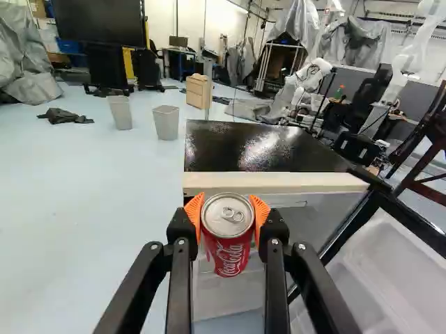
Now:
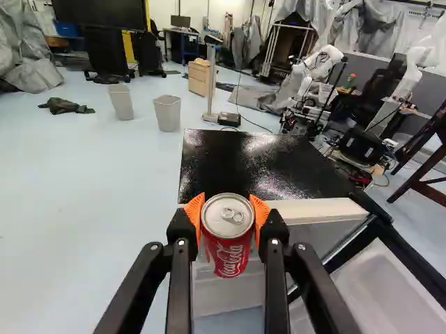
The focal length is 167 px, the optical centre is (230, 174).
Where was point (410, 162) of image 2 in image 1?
[403, 167]
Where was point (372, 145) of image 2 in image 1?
[365, 145]
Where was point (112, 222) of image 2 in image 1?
[109, 225]
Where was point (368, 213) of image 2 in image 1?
[368, 185]
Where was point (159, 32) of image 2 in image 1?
[158, 51]
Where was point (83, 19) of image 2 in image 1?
[86, 37]
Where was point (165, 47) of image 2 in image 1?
[163, 65]
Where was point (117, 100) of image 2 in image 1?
[116, 110]
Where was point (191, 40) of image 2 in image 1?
[188, 58]
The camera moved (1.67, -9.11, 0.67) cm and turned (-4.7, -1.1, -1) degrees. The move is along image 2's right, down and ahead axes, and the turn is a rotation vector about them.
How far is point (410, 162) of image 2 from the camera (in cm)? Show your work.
Match in image 1: (403, 167)
Lens distortion: too large to triangulate
Depth ≈ 246.3 cm
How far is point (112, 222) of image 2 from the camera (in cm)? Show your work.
Match in image 1: (109, 225)
Lens distortion: small
Corrected for the turn = (109, 225) rotated by (4.7, 1.1, 1) degrees = (116, 208)
Parallax in y = 208 − 222 = -14 px
Pixels from centre = 208 − 174 = 34 px
Depth = (focal length × move down − pixels from centre × move ahead) / parallax = (167 × (-9.11) − 34 × 0.67) / (-14) = (-1521.37 − 22.78) / (-14) = -1544.15 / (-14) = 110.3 cm
